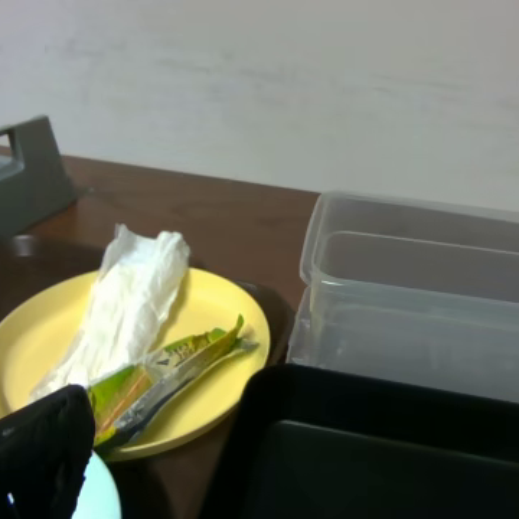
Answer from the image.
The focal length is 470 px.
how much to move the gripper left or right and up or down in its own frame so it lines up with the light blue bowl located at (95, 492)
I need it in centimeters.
It's 9.7 cm left and 10.7 cm down in the gripper's frame.
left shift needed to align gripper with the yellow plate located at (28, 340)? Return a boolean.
true
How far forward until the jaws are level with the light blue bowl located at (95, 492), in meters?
Approximately 0.070 m.
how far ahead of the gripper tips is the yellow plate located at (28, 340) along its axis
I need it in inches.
Close to 7.8 in.
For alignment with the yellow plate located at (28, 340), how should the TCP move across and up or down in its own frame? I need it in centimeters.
To line the gripper up with the yellow plate located at (28, 340) in its own frame, it should move 20.4 cm left and 11.7 cm down.
